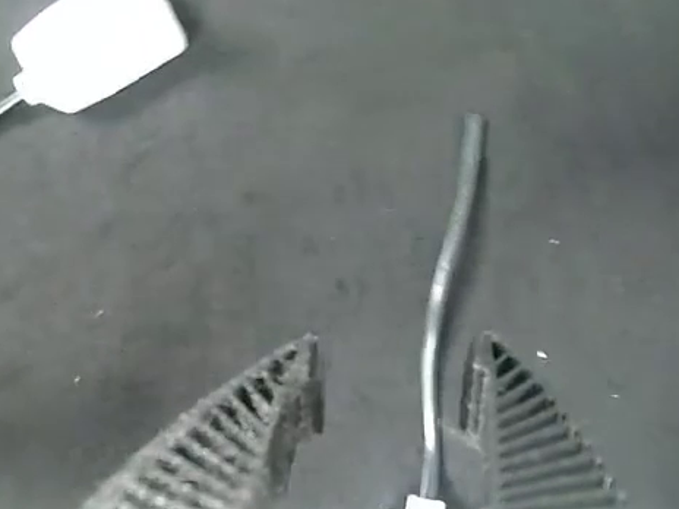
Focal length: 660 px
### Out of pixel (518, 413) and pixel (209, 240), which one is the farther away?
pixel (209, 240)

### How far into the scene is pixel (154, 370), counting from the camera? Measure in cm.
24.0 cm

### Which one is less deep in the scene, pixel (70, 395) or pixel (635, 313)?
pixel (635, 313)

### depth of pixel (217, 261)
Measure in cm.
23.6 cm

### Pixel (581, 180) is how far from the camera? Measure in cm.
21.5 cm

### Say how far pixel (70, 395) is from pixel (518, 413). Measure in cm.
19.1 cm

